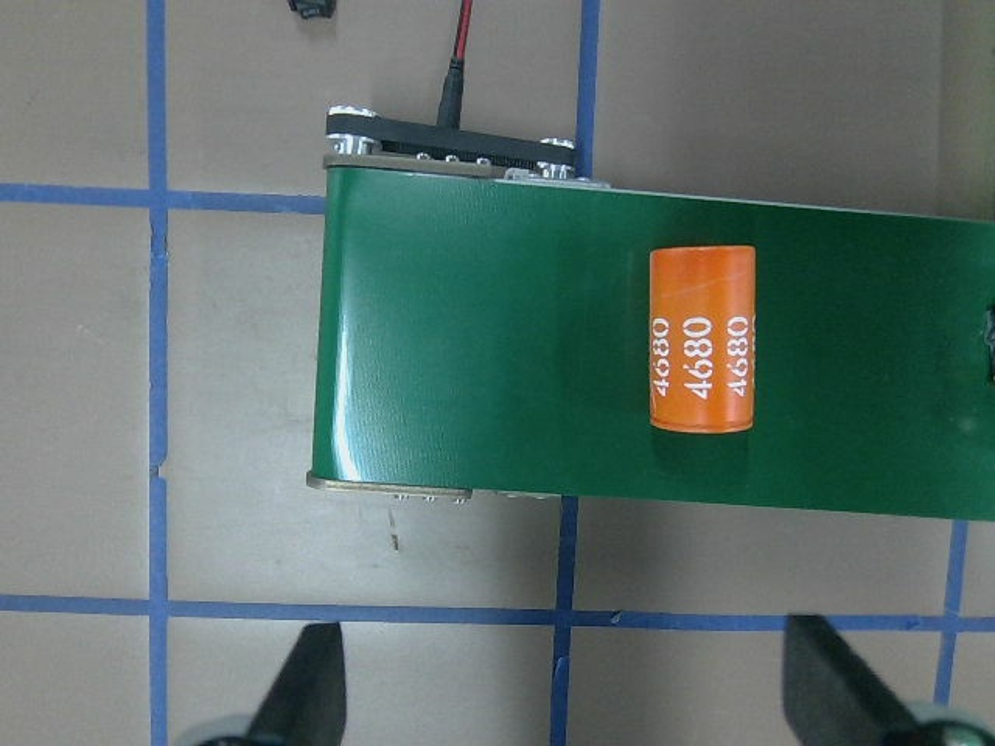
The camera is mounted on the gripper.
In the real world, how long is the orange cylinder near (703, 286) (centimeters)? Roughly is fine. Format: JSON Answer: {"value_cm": 8}
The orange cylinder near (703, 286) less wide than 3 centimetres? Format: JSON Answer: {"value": false}
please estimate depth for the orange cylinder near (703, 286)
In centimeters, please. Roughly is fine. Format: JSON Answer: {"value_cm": 30}
